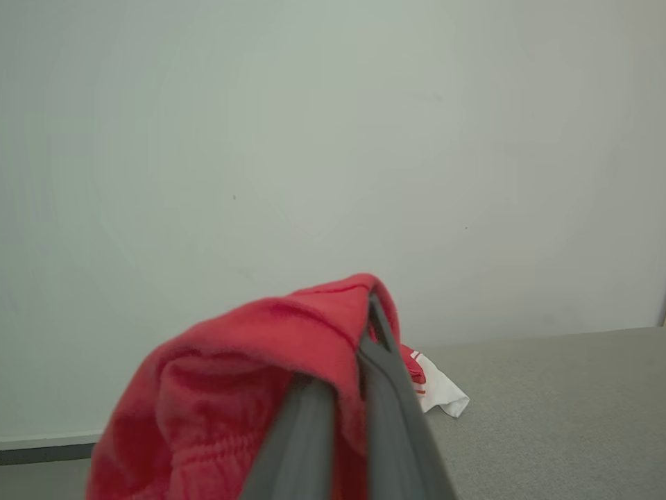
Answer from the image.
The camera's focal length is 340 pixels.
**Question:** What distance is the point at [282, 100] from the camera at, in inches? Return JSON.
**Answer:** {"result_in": 27.4}

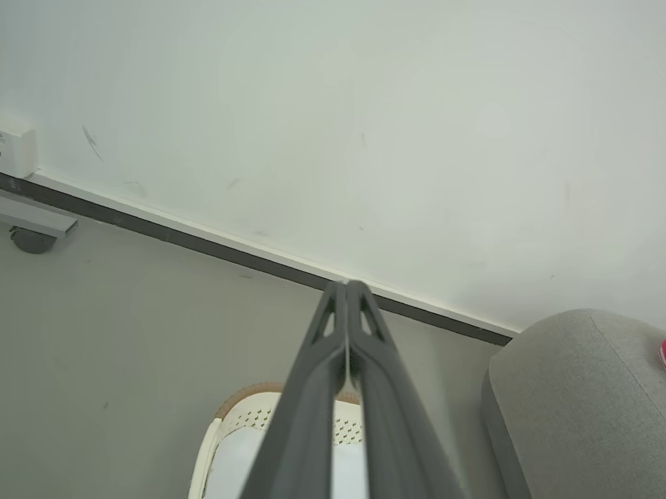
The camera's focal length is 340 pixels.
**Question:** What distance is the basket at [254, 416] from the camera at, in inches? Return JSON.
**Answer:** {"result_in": 17.5}

